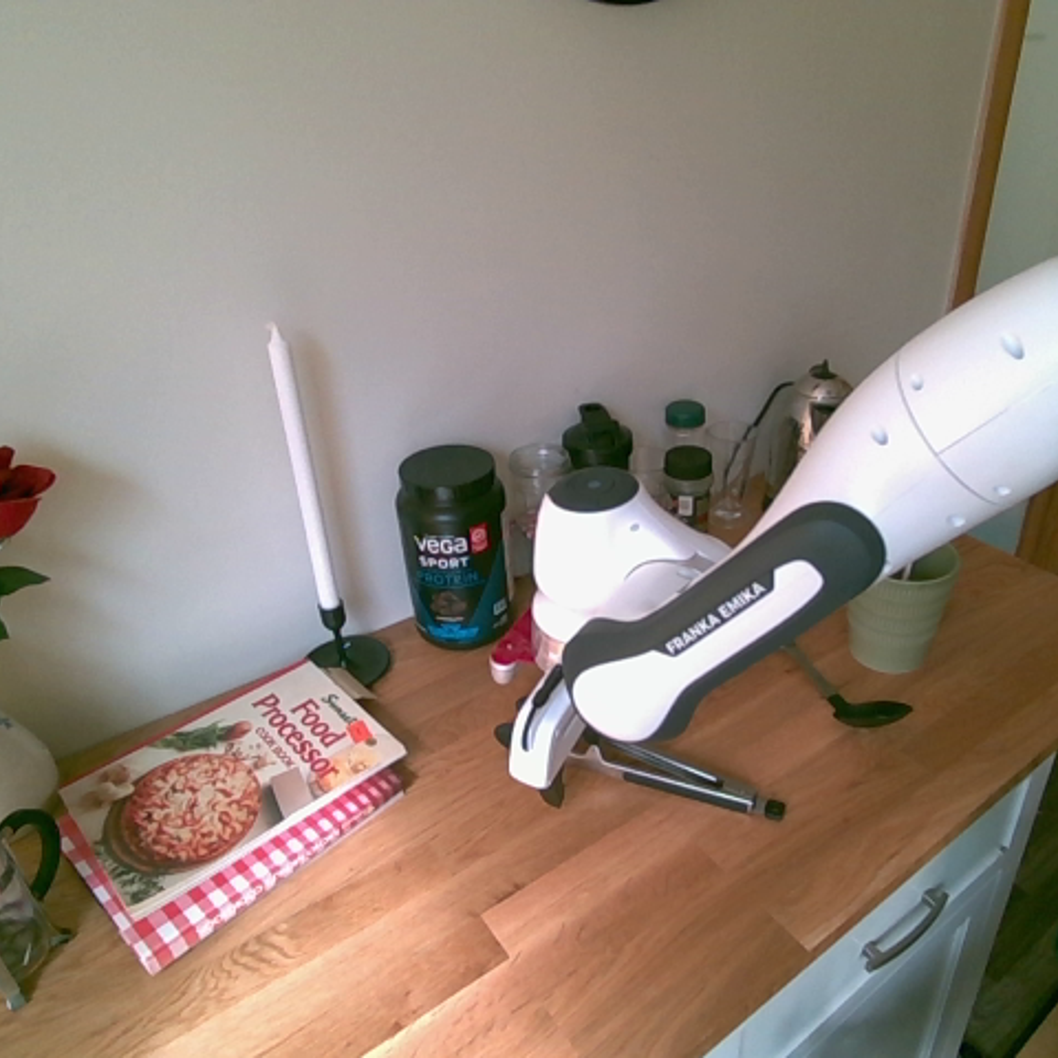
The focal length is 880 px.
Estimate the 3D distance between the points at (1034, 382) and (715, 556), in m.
0.283
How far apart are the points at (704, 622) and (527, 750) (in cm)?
25.4
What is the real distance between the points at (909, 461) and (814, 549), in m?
0.069
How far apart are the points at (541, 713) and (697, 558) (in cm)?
18.6
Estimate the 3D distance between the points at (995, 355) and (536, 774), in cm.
48.3
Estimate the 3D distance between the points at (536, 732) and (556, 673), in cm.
5.1
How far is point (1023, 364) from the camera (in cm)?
42.9
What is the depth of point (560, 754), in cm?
75.7
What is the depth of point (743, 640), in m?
0.537
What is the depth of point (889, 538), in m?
0.493
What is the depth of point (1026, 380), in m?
0.429
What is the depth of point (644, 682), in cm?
57.5
